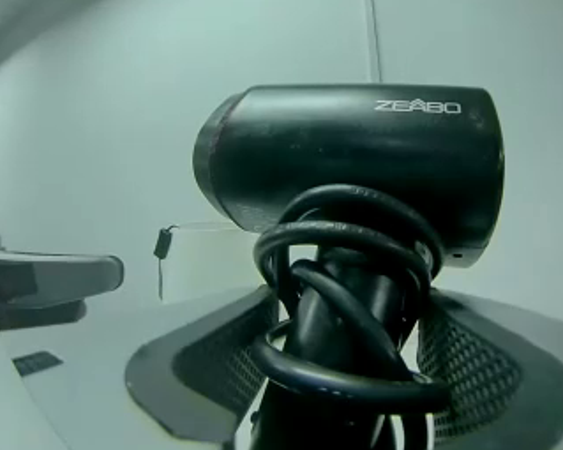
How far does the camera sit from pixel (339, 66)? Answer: 64.2cm, roughly.
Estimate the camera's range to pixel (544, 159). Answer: Roughly 48.4cm.
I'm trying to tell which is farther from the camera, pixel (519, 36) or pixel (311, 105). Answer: Pixel (519, 36).
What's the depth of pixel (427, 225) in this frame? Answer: Estimated at 8.4cm.
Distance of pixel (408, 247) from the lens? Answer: Roughly 8.3cm from the viewpoint.
